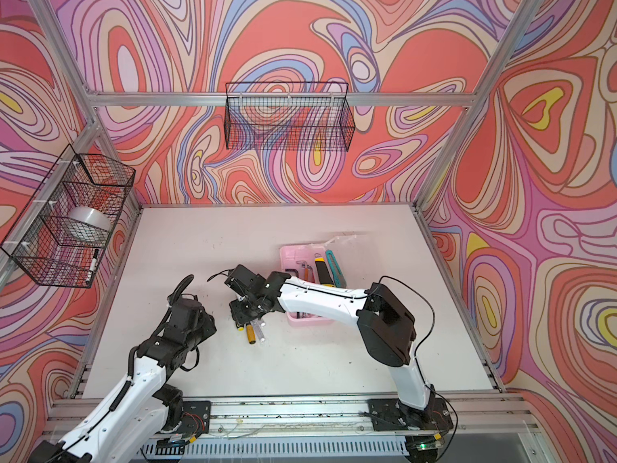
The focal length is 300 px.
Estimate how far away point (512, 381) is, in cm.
82.0
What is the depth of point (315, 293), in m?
0.58
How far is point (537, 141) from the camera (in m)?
0.73
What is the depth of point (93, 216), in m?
0.75
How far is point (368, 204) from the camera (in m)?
1.28
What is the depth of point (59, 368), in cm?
79.5
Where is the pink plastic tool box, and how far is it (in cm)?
(303, 262), 103.0 cm
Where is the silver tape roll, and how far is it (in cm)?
(89, 219), 74.5 cm
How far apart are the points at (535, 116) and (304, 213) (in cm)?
76.4
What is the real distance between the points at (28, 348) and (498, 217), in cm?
127.8
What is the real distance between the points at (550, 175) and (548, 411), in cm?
56.1
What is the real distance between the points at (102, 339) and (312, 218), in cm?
87.7
